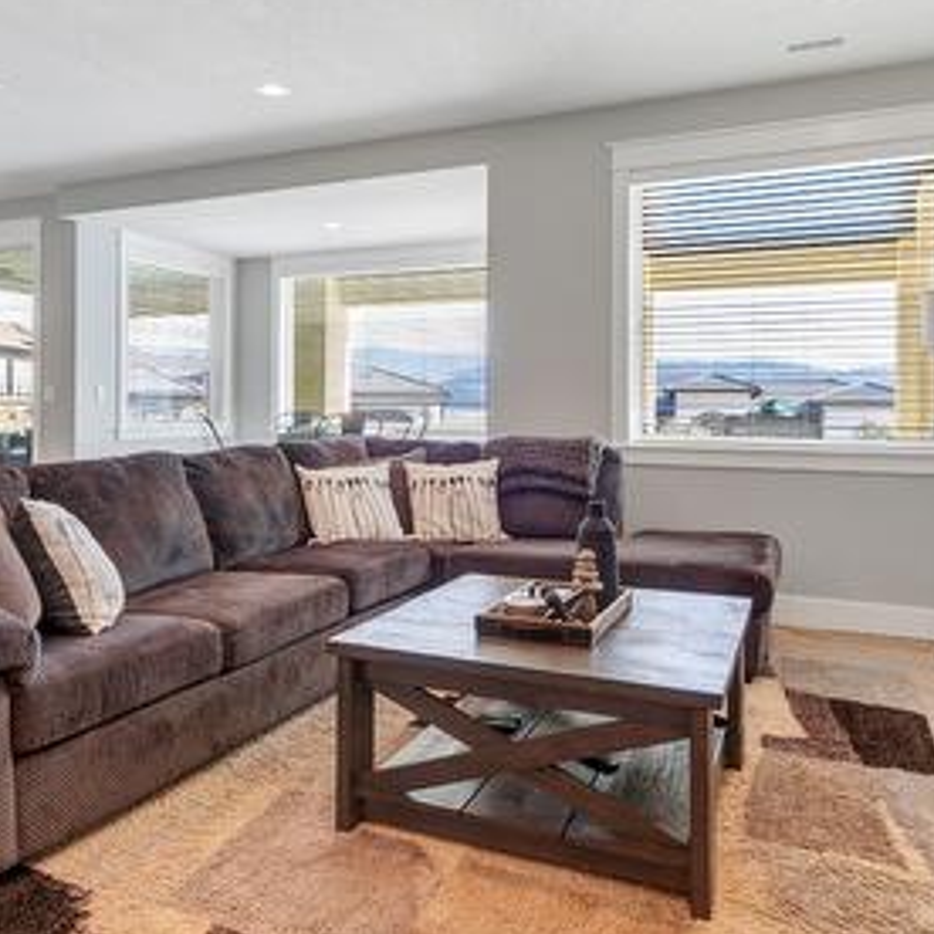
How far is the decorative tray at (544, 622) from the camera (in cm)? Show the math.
Opposite edges: (475, 625), (630, 612)
True span ≈ 38.8 cm
Span in the image = √((630 − 475)² + (625 − 612)²) = 156 px
Focal length ≈ 830 px
Distance = focal length × true span / span in the image = 830 × 38.8 / 156 = 206.4 cm
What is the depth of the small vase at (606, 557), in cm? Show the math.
Opposite edges: (589, 495), (603, 607)
True span ≈ 31.8 cm
Span in the image = √((603 − 589)² + (607 − 495)²) = 113 px
Distance = focal length × true span / span in the image = 830 × 31.8 / 113 = 233.6 cm
